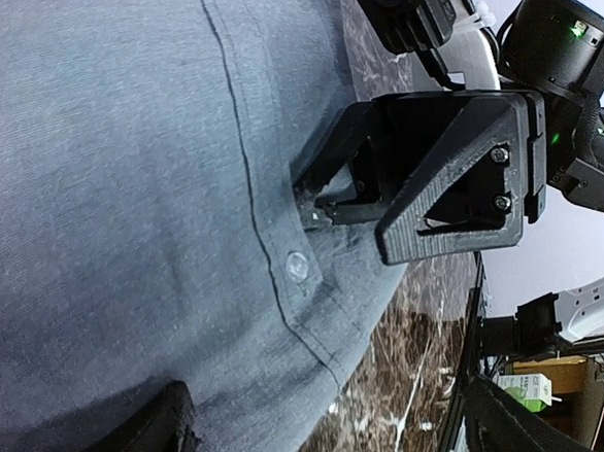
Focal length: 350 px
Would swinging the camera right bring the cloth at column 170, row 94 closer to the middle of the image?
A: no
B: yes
A

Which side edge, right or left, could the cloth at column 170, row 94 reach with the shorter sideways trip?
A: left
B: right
A

